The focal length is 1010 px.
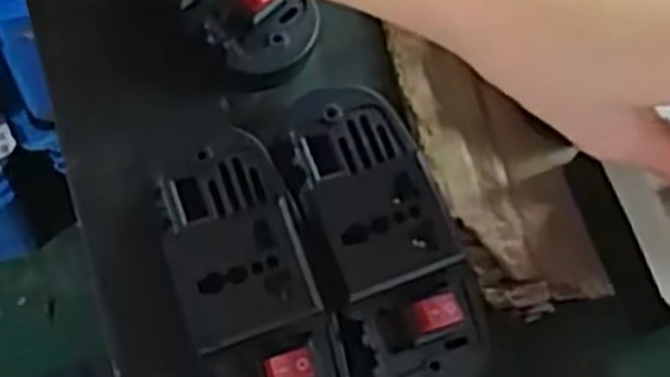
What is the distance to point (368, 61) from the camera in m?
0.396

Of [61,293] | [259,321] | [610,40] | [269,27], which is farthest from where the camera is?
[61,293]

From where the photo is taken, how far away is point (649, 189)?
334 mm

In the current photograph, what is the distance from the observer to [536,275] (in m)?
0.373

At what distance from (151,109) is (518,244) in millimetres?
144

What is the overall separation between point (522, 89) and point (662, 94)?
0.120 ft

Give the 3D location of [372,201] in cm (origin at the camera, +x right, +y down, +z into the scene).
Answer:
(1.2, 0.4, 34.2)

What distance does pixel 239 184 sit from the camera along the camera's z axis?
357mm

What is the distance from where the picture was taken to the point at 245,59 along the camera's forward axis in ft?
1.217

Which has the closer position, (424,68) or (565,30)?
(565,30)

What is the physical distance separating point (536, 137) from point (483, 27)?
0.113 meters

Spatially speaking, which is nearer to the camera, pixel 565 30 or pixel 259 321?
pixel 565 30

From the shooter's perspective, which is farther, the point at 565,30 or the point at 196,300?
the point at 196,300

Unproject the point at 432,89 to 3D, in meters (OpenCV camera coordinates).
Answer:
(0.037, -0.038, 0.393)

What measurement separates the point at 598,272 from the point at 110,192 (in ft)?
0.586

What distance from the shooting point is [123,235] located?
0.350 m

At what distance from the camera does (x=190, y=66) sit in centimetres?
38.0

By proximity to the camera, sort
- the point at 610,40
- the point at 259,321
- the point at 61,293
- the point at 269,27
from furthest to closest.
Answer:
the point at 61,293
the point at 269,27
the point at 259,321
the point at 610,40

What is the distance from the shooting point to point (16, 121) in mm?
821

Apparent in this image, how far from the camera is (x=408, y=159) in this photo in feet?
1.133

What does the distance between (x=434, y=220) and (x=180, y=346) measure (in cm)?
9.6

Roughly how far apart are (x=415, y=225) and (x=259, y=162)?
0.203 feet

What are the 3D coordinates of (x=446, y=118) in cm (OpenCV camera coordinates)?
(4.2, -2.6, 38.9)
